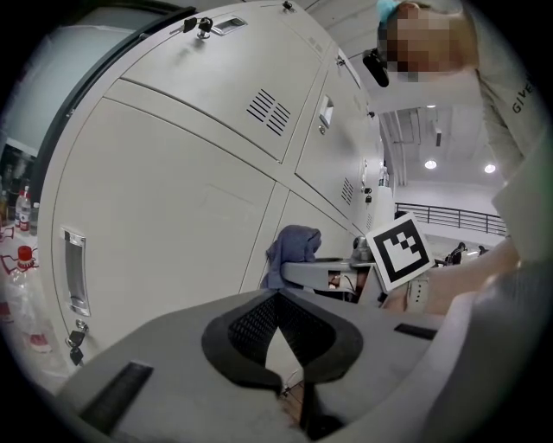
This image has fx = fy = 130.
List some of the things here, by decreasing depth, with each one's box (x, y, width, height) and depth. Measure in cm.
white metal locker: [351, 117, 29, 117], 46.0 cm
white metal locker: [296, 64, 72, 157], 28.1 cm
blue cloth: [261, 225, 60, 64], 18.4 cm

